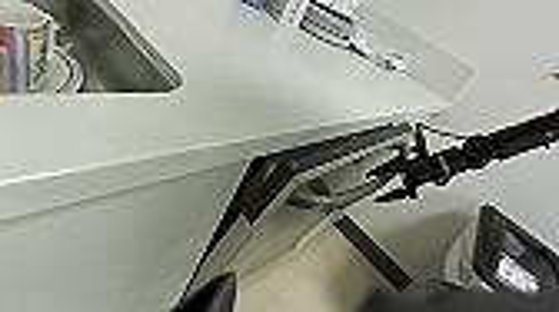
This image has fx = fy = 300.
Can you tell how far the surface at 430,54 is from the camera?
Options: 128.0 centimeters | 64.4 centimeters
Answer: 128.0 centimeters
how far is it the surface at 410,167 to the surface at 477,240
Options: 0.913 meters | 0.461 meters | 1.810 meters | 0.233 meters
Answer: 0.461 meters
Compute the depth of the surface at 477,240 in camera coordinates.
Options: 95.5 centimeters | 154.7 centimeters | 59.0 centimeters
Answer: 95.5 centimeters
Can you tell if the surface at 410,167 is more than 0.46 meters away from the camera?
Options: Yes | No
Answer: Yes
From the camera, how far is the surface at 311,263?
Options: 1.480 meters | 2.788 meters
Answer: 1.480 meters
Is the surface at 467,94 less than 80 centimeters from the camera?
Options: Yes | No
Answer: No
